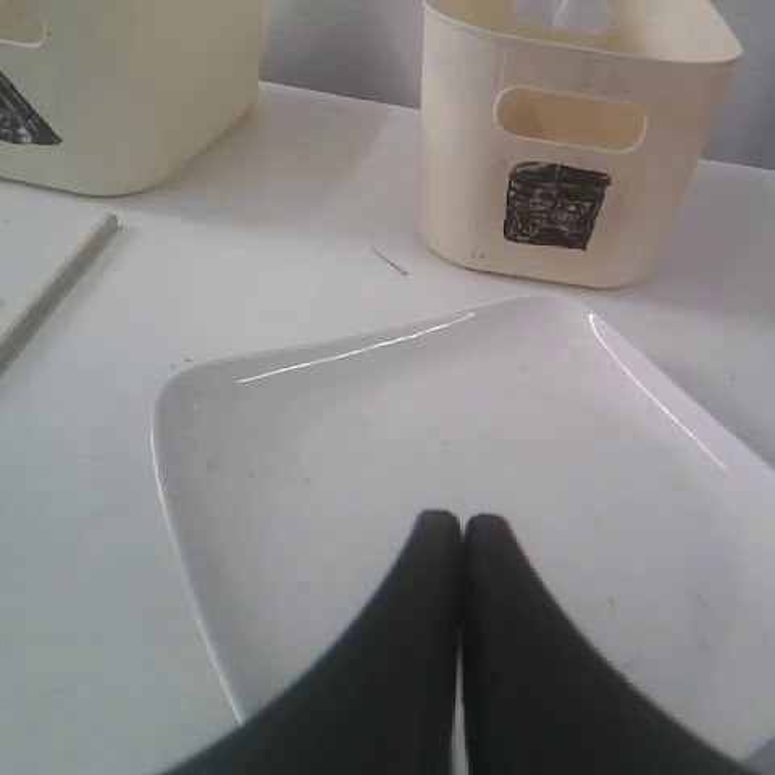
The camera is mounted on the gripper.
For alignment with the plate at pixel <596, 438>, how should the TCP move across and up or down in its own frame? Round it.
6 cm right, then 10 cm down
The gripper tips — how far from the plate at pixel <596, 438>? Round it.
26 cm
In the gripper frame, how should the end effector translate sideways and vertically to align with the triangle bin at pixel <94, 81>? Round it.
20 cm left, then 6 cm up
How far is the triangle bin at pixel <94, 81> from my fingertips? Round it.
42 cm
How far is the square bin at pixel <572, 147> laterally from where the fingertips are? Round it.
6 cm right
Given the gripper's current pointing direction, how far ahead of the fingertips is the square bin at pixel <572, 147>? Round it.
30 cm
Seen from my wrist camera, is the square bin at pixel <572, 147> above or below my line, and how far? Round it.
3 cm up
